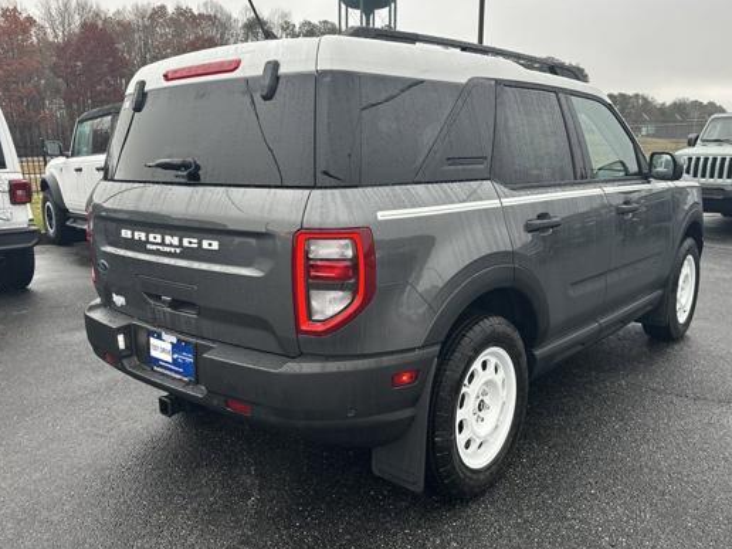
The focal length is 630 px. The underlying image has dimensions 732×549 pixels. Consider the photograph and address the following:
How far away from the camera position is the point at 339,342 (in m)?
2.23

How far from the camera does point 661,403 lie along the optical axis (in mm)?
3889

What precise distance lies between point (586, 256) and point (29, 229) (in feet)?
18.2

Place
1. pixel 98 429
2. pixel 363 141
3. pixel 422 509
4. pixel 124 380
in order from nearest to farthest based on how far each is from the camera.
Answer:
pixel 363 141 → pixel 422 509 → pixel 98 429 → pixel 124 380

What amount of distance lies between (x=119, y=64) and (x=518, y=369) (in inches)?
1889

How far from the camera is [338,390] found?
7.36 feet

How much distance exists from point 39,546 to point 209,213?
151 centimetres

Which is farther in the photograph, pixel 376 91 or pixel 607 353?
pixel 607 353

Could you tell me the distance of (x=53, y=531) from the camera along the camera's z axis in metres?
2.59

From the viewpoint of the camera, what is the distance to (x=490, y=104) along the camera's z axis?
2.90m

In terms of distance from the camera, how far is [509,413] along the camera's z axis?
9.83 feet

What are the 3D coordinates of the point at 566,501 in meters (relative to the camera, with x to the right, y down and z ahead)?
(0.91, 1.03, 2.81)

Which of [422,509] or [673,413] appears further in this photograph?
[673,413]

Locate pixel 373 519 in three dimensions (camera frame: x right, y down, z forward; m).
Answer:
(0.03, 1.06, 2.68)

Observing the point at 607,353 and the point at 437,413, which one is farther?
the point at 607,353

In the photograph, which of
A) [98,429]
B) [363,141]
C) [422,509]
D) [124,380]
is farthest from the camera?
[124,380]

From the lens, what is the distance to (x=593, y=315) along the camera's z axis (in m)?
3.67

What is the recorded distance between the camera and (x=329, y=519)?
2672 millimetres

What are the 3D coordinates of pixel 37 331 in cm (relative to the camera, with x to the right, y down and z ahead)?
(-292, 50, 550)

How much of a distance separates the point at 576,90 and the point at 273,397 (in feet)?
8.61

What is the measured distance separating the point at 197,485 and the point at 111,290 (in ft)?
3.40

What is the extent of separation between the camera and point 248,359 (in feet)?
7.78

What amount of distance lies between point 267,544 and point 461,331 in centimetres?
119
